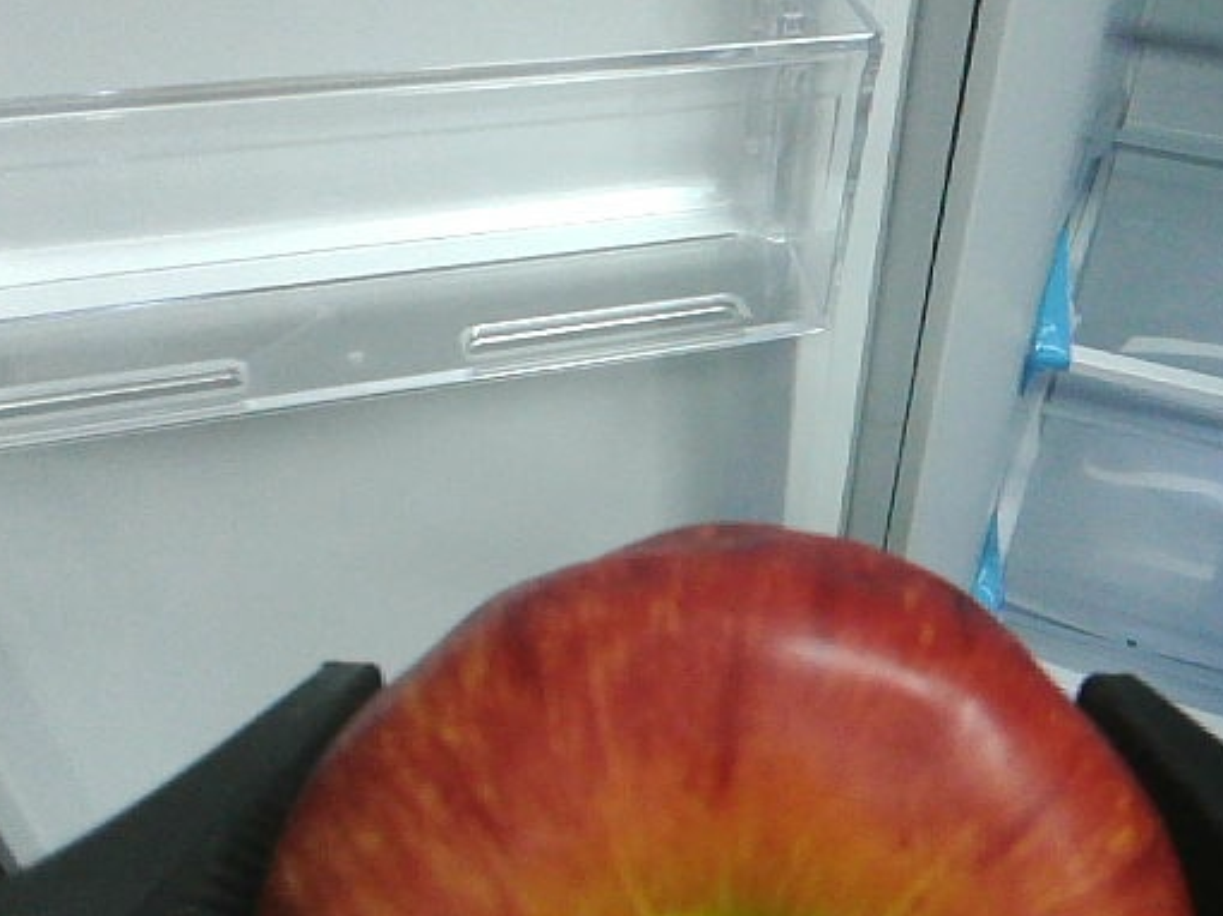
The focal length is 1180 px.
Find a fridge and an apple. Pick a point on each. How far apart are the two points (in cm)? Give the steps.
Fridge: pixel (1044, 257), depth ≈ 61.4 cm
Apple: pixel (730, 797), depth ≈ 8.5 cm
Difference in the image plane ≈ 20.5 cm
Depth difference = 61.4 - 8.5 = 52.9 cm
Distance = √(difference in the image plane² + depth difference²) = √(20.5² + 52.9²) = 56.7 cm
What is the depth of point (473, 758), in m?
0.09
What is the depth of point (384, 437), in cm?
41.6
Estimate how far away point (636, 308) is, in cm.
33.7
